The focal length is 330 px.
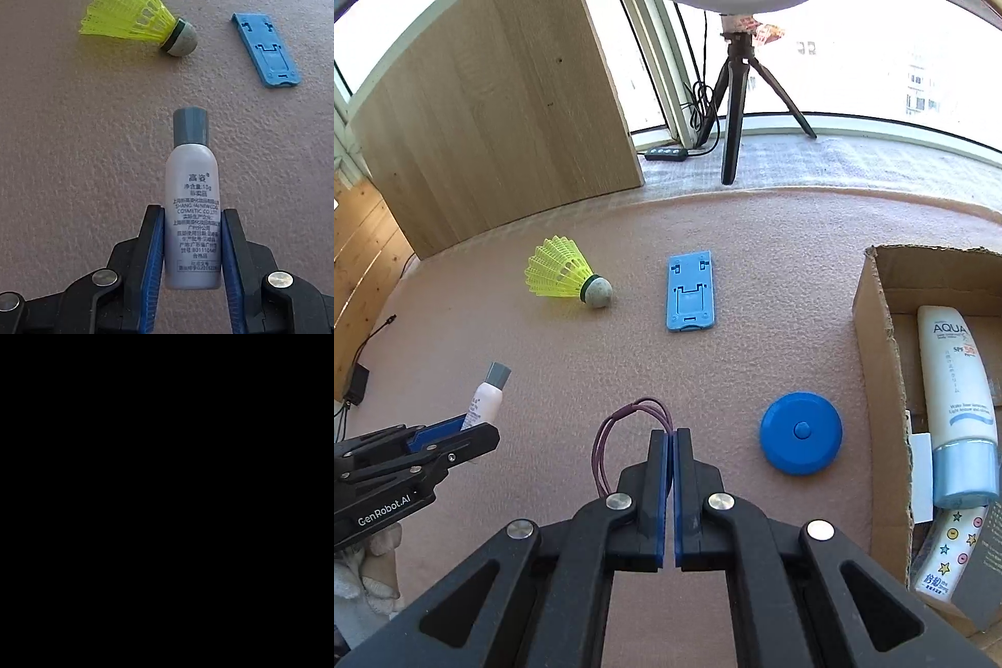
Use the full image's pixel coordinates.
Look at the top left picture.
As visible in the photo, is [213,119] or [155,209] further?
[213,119]

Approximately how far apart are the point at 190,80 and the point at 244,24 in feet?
0.271

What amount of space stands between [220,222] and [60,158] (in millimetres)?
106

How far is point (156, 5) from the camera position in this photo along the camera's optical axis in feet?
0.647

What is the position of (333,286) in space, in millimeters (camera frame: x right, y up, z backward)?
(107, -82, -184)

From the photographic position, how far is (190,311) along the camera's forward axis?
163mm

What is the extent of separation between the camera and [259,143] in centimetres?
21.4

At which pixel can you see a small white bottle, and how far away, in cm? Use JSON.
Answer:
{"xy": [193, 191], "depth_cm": 11.6}

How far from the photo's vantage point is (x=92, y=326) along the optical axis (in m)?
0.067

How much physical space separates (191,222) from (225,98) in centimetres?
13.4

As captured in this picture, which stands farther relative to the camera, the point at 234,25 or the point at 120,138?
the point at 234,25

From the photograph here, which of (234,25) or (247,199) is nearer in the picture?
(247,199)

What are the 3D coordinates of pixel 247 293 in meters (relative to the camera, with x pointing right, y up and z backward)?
(0.020, -0.034, -0.079)

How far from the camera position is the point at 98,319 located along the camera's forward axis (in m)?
0.072

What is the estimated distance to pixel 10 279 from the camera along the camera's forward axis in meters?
0.149

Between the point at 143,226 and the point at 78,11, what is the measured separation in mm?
194

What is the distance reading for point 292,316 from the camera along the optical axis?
67mm

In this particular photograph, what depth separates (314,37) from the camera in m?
0.280
